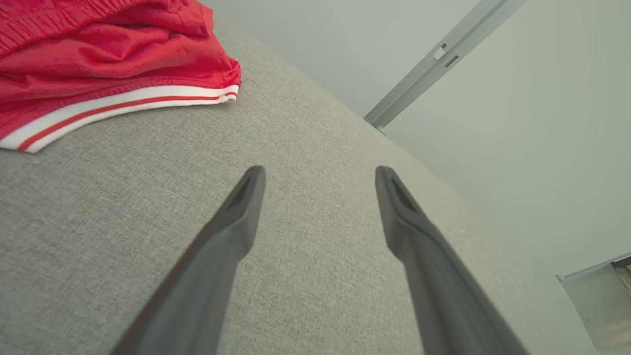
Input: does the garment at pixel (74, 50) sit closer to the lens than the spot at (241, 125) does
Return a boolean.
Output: true
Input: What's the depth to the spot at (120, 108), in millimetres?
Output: Roughly 173 millimetres from the viewpoint.
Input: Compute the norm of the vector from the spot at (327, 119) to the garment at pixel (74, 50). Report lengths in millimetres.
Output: Roughly 243 millimetres.
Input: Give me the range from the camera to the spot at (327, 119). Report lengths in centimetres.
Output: The spot at (327, 119) sits about 33.3 centimetres away.
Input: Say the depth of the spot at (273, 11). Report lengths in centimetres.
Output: Around 57.6 centimetres.
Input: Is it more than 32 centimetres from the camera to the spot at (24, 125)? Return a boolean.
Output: false
